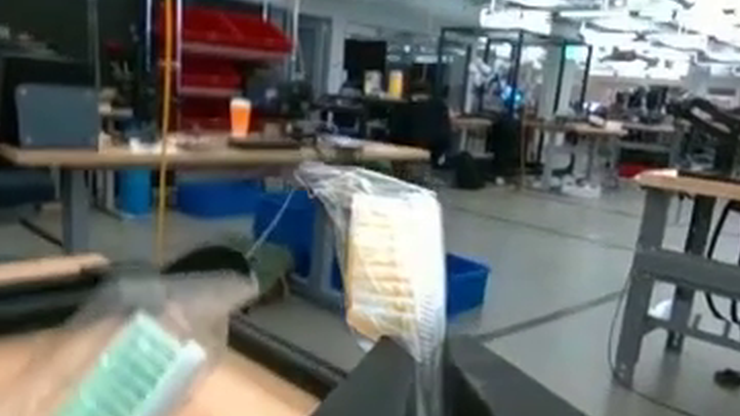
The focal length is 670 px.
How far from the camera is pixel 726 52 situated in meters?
5.428

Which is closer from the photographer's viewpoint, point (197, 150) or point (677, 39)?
point (197, 150)

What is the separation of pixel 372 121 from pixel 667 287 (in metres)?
2.846

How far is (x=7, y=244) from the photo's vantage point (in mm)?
2864

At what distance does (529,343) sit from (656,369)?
52.4 cm

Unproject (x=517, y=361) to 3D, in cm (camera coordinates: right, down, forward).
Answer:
(59.9, 62.9, 268.1)

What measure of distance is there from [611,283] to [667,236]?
1312 millimetres

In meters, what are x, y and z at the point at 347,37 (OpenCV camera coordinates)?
(-0.192, -1.400, 5.576)

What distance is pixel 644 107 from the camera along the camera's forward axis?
5.652m

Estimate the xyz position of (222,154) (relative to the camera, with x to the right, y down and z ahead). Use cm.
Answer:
(-52.0, -18.4, 233.6)

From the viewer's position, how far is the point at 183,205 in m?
3.803

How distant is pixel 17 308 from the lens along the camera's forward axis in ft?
1.577

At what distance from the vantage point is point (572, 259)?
4.439m

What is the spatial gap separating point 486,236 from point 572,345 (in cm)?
200.7

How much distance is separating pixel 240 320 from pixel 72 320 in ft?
0.424

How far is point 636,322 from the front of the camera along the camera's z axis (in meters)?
2.513

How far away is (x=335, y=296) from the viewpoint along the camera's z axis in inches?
121.15

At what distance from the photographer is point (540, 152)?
5.957 meters

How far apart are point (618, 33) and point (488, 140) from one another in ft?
4.464

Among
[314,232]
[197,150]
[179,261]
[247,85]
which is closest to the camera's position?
[179,261]

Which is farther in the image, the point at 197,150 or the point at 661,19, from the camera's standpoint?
the point at 661,19

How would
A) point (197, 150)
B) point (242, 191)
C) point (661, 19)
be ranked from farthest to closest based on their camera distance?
point (661, 19)
point (242, 191)
point (197, 150)

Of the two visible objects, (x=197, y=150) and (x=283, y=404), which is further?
(x=197, y=150)
